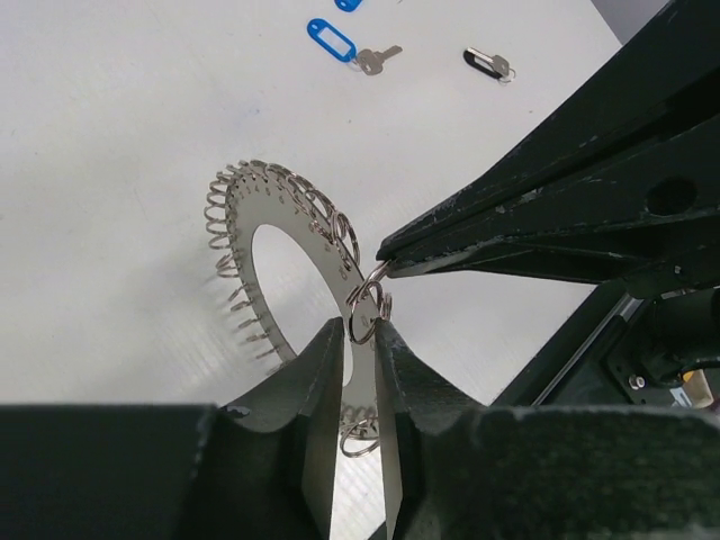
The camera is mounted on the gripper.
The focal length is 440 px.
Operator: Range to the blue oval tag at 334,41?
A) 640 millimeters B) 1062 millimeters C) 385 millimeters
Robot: C
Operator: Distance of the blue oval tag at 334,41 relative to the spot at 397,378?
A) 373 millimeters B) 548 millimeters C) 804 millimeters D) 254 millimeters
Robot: A
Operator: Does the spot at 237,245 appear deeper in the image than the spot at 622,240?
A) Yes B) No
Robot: A
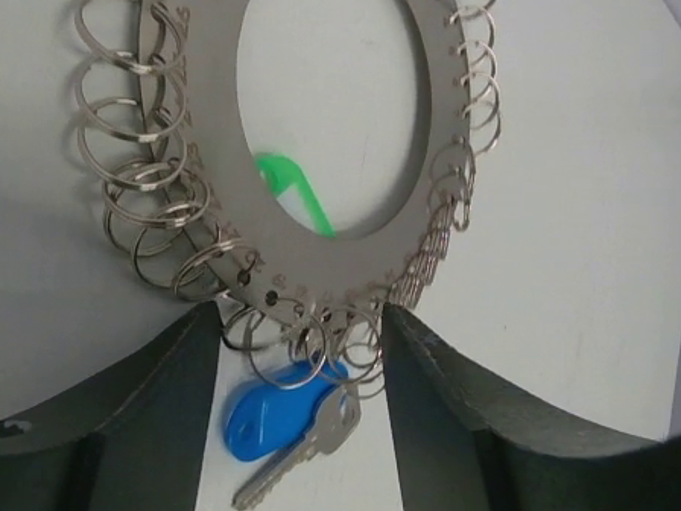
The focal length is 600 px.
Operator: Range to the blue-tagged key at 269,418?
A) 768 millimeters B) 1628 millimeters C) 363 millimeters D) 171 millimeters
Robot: D
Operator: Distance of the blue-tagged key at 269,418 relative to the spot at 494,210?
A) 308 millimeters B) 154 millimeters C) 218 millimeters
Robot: B
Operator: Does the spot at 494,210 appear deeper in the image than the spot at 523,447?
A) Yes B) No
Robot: A
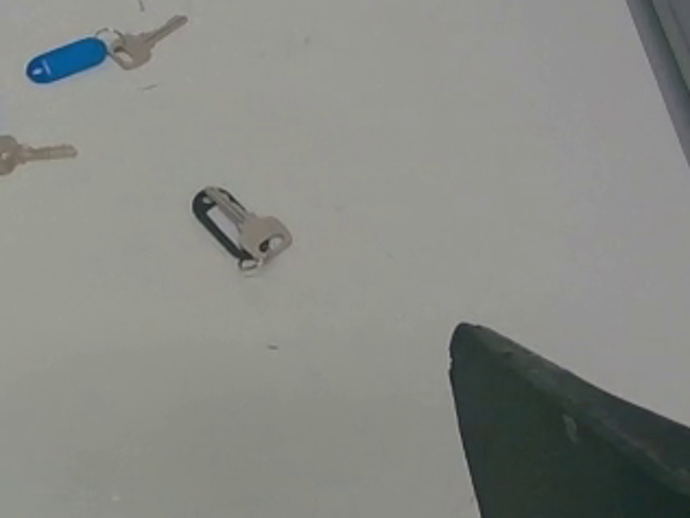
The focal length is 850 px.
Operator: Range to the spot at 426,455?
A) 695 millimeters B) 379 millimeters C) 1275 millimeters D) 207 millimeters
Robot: B
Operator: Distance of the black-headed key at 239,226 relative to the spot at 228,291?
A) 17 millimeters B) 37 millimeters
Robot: B
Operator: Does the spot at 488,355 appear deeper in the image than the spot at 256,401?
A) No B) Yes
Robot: A
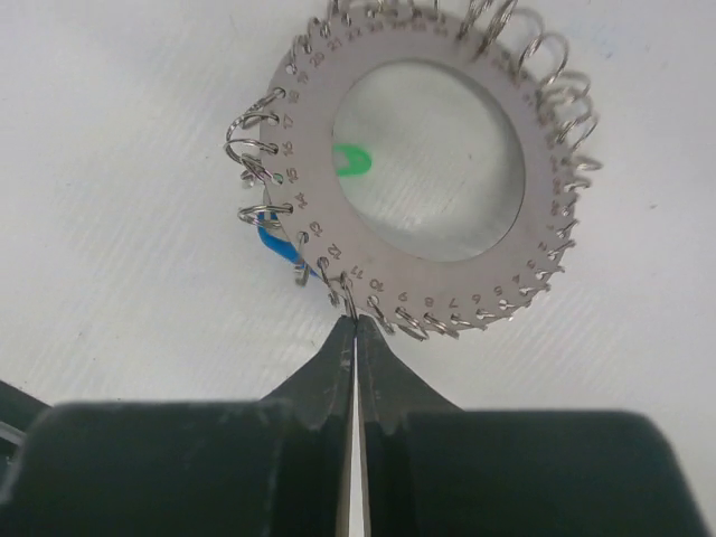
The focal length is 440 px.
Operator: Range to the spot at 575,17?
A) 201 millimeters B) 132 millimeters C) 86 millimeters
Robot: A
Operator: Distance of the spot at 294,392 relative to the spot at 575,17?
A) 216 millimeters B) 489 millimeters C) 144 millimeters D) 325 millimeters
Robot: A
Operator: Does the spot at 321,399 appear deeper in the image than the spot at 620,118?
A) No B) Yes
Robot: A
